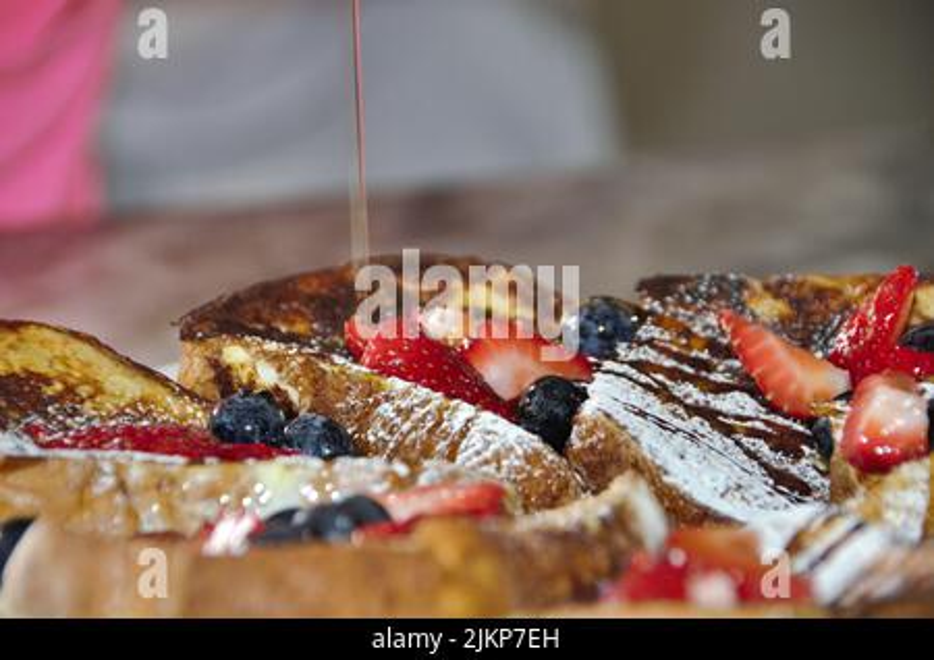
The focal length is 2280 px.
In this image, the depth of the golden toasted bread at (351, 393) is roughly 49.2 centimetres.
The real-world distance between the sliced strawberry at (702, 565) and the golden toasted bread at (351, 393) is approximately 14.1 centimetres.
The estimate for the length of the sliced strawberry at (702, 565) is 3.2 centimetres.
